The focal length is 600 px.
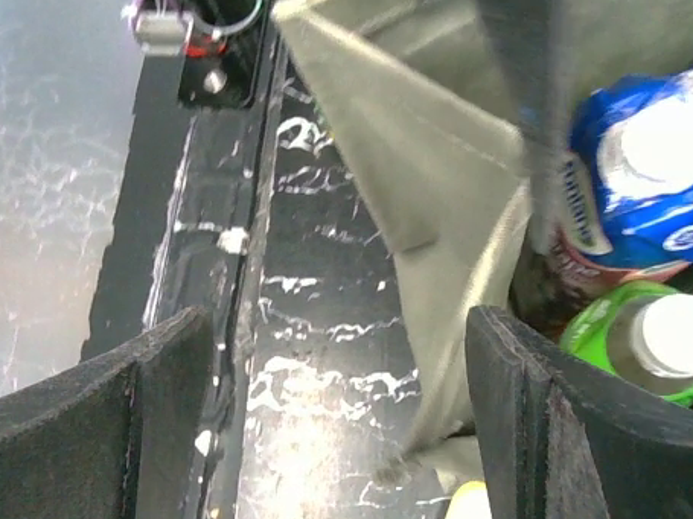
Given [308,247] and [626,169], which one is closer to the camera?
[626,169]

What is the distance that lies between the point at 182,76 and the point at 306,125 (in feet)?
0.430

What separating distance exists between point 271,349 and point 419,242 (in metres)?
0.143

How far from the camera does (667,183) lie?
215mm

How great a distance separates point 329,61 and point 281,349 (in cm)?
29.0

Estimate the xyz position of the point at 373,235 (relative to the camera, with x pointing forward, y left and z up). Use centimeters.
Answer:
(47.9, -2.2, 2.0)

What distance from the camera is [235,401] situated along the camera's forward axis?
46.3cm

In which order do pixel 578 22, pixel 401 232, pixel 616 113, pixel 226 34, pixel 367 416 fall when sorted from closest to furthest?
pixel 616 113 < pixel 578 22 < pixel 401 232 < pixel 367 416 < pixel 226 34

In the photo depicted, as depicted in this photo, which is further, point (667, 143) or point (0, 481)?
point (667, 143)

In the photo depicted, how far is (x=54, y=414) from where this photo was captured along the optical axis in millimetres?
81

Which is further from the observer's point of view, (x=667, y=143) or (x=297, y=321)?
(x=297, y=321)

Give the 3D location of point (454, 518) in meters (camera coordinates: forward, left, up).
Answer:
(0.386, -0.070, -0.168)

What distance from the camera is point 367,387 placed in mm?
447

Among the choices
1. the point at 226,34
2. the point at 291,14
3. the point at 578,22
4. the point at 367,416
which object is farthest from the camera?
the point at 226,34

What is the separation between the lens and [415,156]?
256mm

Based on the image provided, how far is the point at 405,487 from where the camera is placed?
1.388ft

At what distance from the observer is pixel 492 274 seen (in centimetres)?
17.0

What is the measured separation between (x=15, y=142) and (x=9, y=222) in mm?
81

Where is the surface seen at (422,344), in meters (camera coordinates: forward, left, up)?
(0.437, -0.056, -0.062)

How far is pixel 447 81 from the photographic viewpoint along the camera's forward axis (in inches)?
10.75

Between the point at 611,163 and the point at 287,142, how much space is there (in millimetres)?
333

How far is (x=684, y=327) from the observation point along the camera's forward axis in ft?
0.715

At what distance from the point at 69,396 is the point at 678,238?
8.74 inches
